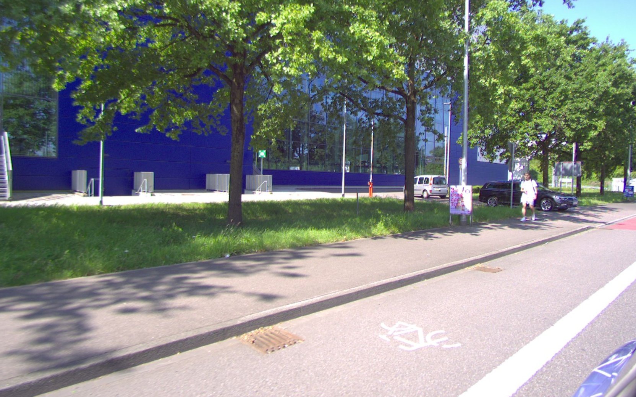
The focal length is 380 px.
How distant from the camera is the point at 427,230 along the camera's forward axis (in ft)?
34.7

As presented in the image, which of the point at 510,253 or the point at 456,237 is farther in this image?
the point at 456,237

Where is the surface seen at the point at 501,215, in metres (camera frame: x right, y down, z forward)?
(7.00, 0.62, 14.89)

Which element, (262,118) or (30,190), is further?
(30,190)

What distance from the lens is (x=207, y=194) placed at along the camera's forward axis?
22.1 m

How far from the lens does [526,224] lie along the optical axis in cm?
1293

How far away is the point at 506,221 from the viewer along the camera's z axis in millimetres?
13441

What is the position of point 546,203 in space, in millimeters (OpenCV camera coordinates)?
(11380, 207, 19520)

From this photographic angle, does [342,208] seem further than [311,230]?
Yes

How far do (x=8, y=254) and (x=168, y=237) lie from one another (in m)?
2.46

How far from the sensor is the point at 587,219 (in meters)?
16.0

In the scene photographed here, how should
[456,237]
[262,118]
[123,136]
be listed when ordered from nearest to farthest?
[456,237]
[262,118]
[123,136]

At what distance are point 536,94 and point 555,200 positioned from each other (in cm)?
1216

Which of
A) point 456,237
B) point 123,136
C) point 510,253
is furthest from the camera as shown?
point 123,136

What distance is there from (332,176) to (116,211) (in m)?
32.7

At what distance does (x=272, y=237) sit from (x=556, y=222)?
1096 cm

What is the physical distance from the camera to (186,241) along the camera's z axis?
7.01 metres

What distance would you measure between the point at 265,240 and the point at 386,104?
10.7m

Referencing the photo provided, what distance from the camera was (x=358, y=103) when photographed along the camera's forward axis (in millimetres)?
16264

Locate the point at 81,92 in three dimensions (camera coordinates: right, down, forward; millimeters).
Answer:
(-6664, -2873, 10286)

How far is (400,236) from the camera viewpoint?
943 cm

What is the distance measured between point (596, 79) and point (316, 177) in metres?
25.4

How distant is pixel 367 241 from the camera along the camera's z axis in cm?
842
